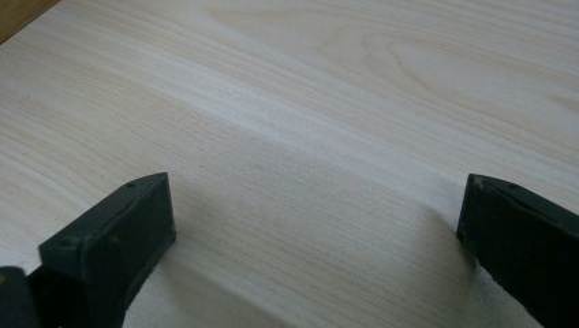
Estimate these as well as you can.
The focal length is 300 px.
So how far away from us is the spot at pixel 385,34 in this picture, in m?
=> 0.14 metres
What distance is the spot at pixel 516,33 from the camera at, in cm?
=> 14 centimetres
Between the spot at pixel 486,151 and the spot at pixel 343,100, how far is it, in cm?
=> 6 centimetres
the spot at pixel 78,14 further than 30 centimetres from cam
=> no
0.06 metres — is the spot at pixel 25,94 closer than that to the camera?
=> no
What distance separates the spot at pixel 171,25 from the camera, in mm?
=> 147 millimetres
